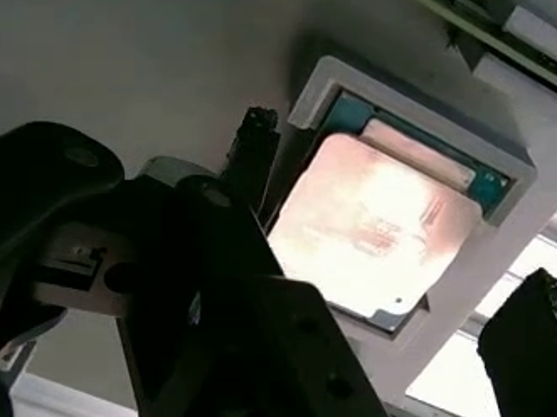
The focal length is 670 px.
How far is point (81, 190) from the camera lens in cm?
9.9

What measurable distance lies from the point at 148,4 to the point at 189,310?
0.080 m

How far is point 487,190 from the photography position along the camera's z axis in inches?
6.11

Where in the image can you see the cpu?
(371, 227)

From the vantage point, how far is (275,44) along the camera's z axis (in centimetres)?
15.5

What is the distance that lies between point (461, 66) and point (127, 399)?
0.475 feet

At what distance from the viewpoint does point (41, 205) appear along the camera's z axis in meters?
0.093

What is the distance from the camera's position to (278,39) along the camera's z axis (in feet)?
0.507

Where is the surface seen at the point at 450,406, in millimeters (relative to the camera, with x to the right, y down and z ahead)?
(58, 67, 217)

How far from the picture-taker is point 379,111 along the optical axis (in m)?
0.148

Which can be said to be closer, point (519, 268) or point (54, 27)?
point (54, 27)

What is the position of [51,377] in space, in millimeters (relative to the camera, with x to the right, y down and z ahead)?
(-71, 53, 213)

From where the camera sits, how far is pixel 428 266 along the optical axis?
0.163 metres

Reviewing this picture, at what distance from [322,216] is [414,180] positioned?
0.023m

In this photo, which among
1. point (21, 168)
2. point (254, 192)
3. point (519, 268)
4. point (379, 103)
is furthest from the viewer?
point (519, 268)

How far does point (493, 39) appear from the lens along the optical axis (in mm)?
122

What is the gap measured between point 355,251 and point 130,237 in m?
0.072

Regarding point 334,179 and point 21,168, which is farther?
point 334,179
